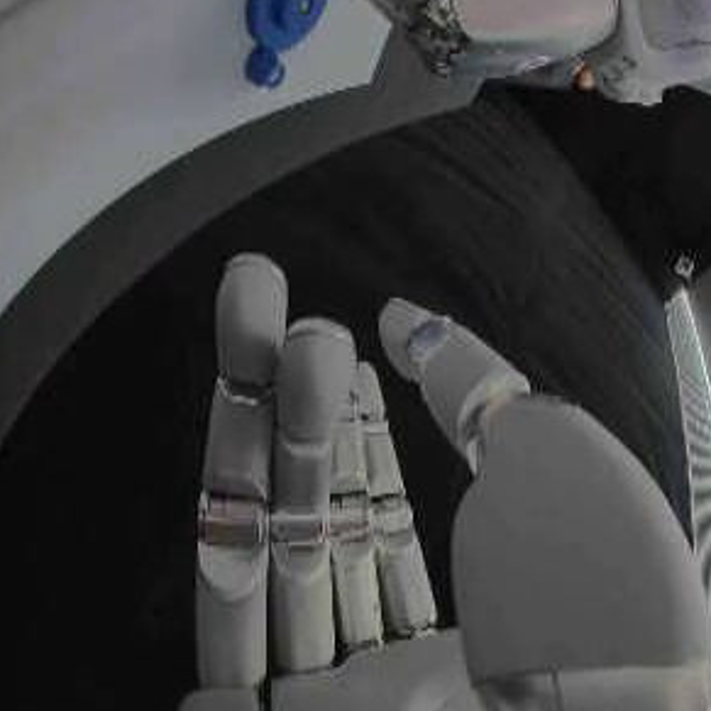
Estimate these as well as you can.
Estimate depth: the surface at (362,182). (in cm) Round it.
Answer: 101
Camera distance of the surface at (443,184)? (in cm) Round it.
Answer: 117
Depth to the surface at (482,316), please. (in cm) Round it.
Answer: 99
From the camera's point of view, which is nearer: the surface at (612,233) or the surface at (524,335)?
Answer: surface at (524,335)
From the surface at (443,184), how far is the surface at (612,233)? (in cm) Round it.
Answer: 163
